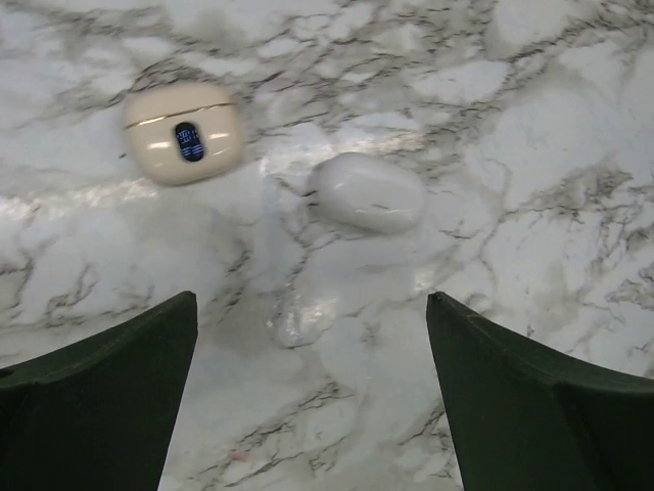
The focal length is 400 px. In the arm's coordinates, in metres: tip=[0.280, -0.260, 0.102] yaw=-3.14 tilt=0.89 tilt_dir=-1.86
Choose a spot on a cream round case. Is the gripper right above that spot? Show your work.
Cream round case: at (182, 130)
Spot straight below the gripper: (269, 277)
Error right in the image ≈ -0.045 m
Error up in the image ≈ 0.074 m
Image right, in the arm's axes = (cos(yaw), sin(yaw)) = (cos(-3.14), sin(-3.14)) = (-1.000, -0.002)
Image up, in the arm's axes = (-sin(yaw), cos(yaw)) = (0.002, -1.000)
Move = error right × image right + error up × image up = -0.045 × (-1.000, -0.002) + 0.074 × (0.002, -1.000) = (0.045, -0.074) m
Target = tip + move = (0.280, -0.260) + (0.045, -0.074) = (0.325, -0.334) m
Distance to move = √(0.045² + (-0.074)²) = 0.087 m
Lined up (within 0.02 m)? 0.087 ≥ 0.02, so no
